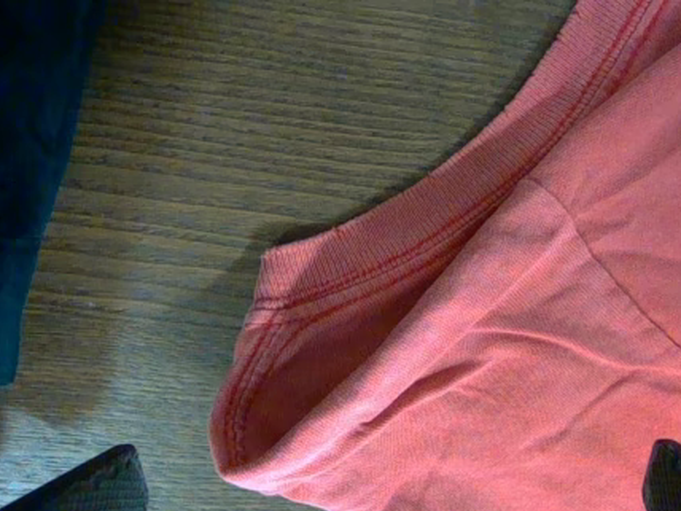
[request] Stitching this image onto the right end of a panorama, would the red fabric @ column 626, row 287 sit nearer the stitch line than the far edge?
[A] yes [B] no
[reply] [B]
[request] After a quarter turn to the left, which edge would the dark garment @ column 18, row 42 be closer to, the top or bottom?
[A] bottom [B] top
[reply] [A]
